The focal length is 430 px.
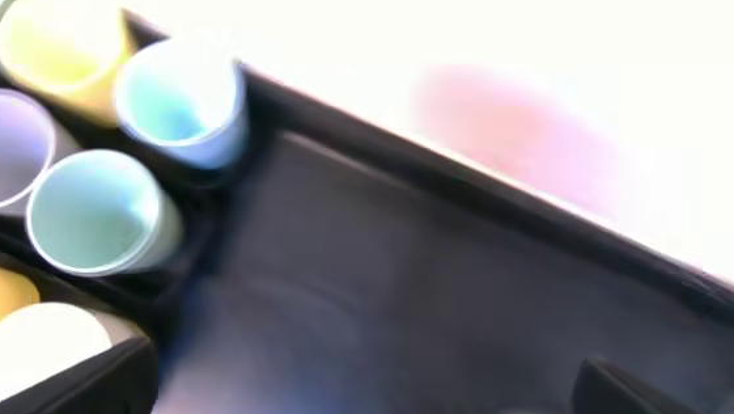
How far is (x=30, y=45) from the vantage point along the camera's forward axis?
0.289m

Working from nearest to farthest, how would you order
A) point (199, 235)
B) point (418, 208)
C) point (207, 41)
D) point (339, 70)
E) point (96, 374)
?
point (96, 374) → point (207, 41) → point (339, 70) → point (199, 235) → point (418, 208)

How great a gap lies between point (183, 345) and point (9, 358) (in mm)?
111

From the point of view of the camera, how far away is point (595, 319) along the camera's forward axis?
36.8cm

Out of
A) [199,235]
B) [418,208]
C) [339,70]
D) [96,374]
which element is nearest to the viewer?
[96,374]

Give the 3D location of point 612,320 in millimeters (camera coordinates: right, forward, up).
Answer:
(214, 369, -99)

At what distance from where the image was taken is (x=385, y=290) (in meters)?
0.354

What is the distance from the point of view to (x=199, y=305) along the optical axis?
337 millimetres

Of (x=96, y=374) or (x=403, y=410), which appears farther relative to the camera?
(x=403, y=410)

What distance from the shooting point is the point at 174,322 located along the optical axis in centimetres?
33.2

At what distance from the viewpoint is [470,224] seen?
37.4cm

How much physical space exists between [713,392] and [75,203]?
52.4cm

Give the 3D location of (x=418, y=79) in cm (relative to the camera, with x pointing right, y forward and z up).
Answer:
(3.7, 31.5, 9.3)

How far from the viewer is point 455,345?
13.75 inches

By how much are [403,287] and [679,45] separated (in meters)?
0.357

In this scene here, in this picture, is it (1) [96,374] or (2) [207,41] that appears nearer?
(1) [96,374]

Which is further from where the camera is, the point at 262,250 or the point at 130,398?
the point at 262,250

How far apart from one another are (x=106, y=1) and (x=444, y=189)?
28.5 cm

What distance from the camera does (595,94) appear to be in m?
0.323

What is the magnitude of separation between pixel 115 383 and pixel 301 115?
284 mm

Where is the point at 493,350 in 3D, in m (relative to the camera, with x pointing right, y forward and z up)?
(0.105, 0.352, -0.119)

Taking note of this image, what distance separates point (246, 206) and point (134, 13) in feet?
0.541

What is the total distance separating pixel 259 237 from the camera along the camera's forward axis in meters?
0.354
